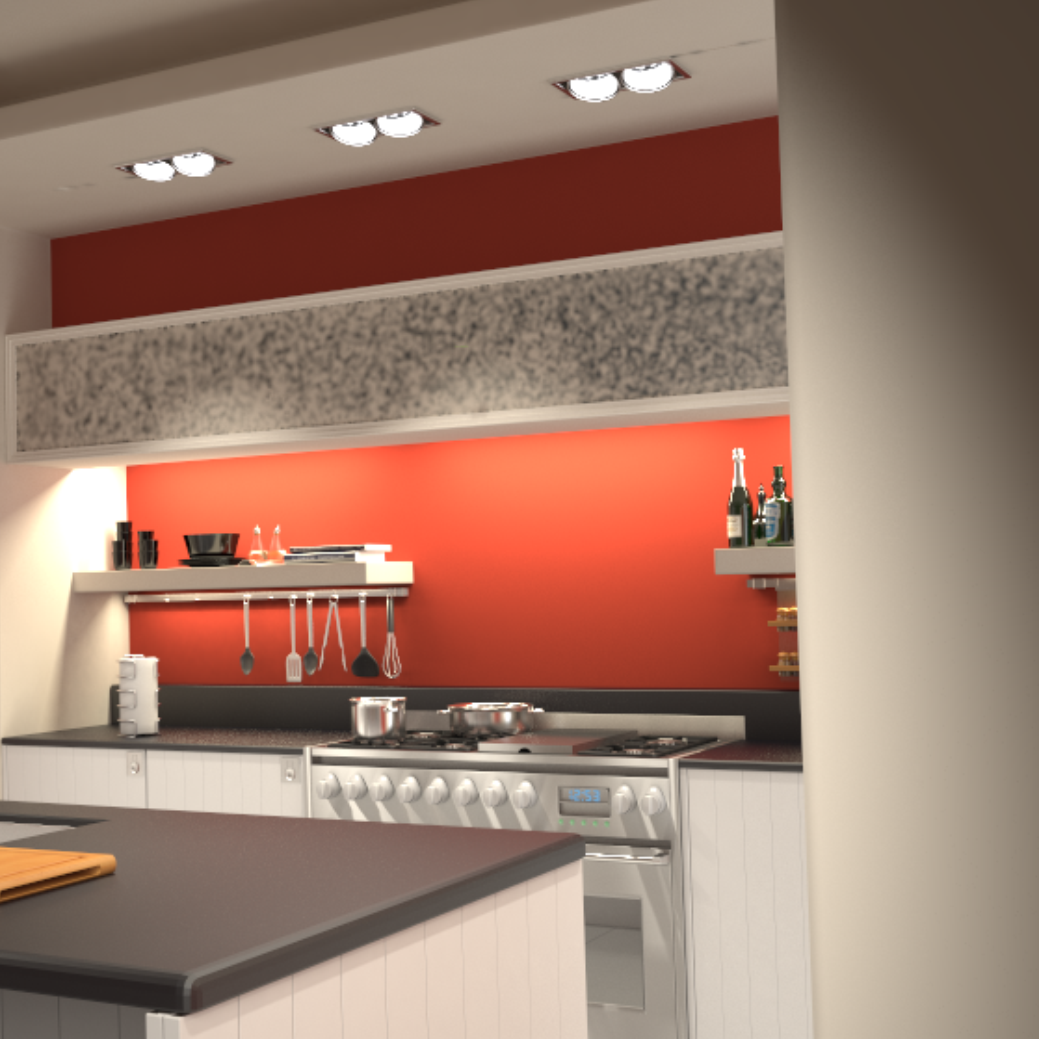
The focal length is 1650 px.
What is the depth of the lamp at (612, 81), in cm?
476.3
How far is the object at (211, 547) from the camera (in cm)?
664.4
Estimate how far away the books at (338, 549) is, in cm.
629.8
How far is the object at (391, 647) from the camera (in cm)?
634.2
